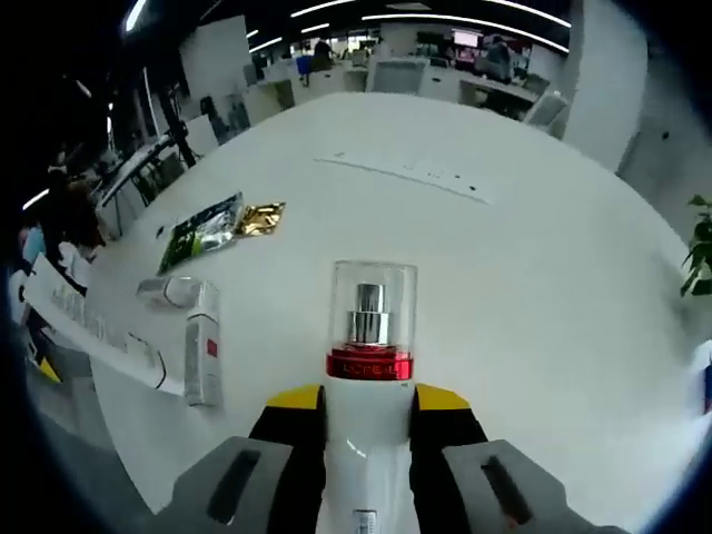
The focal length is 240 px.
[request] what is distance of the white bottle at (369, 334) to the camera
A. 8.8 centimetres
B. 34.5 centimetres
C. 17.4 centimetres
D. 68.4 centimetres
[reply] A. 8.8 centimetres
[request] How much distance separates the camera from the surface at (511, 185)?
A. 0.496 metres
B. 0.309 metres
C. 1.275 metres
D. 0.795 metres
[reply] B. 0.309 metres
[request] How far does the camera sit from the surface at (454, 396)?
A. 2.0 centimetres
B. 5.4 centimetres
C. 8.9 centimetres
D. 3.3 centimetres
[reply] C. 8.9 centimetres
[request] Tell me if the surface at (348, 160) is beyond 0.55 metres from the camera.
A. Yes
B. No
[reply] B. No
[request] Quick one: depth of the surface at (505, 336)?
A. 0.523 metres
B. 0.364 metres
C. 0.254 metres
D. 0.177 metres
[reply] D. 0.177 metres
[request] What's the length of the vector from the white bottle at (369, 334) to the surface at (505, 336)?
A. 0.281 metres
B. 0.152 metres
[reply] B. 0.152 metres
